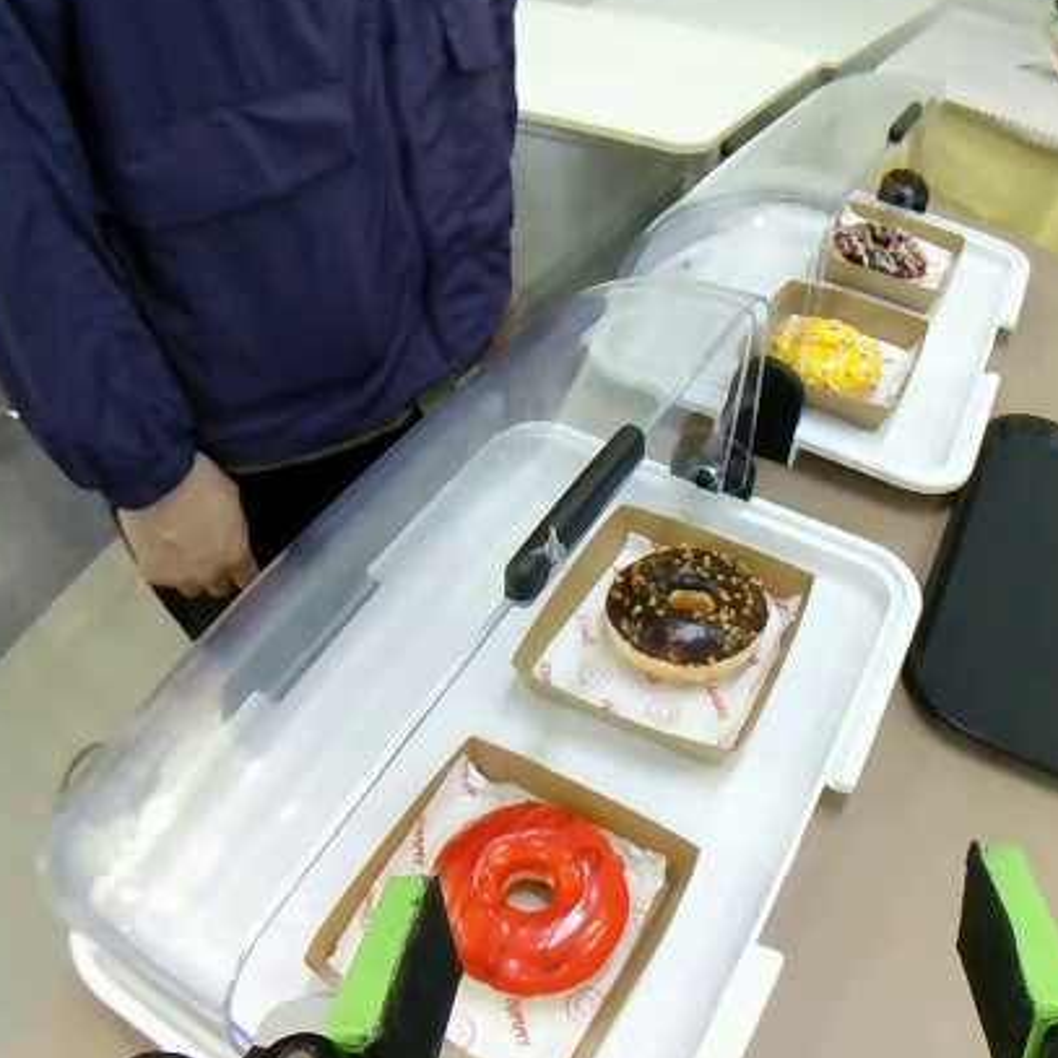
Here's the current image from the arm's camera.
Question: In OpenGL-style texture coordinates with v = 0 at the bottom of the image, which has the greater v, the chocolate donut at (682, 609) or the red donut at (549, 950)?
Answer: the chocolate donut

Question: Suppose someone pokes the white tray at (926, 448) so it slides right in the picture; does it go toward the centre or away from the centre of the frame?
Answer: away from the centre

